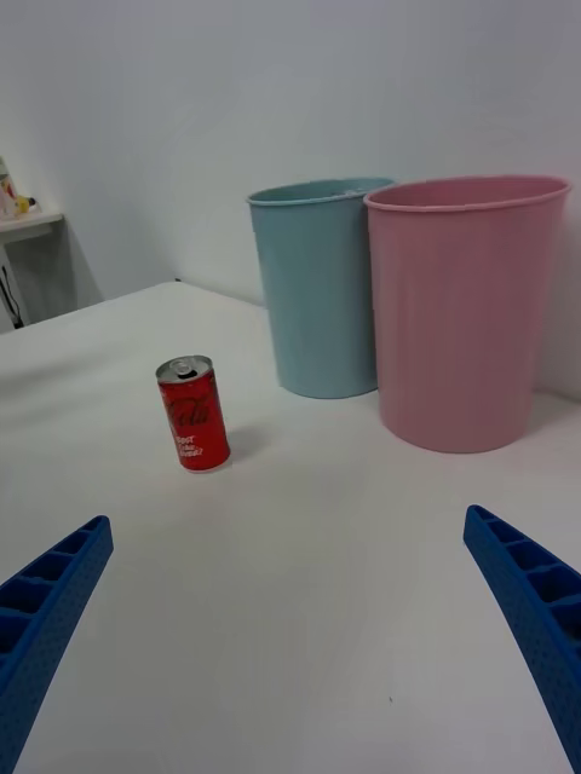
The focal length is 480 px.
- the red can grasp width (cm): 4.7
- distance the red can at pixel (190, 393) to the light blue bin at pixel (314, 256) (cm): 18.4
- length estimate for the red can (cm): 11.0
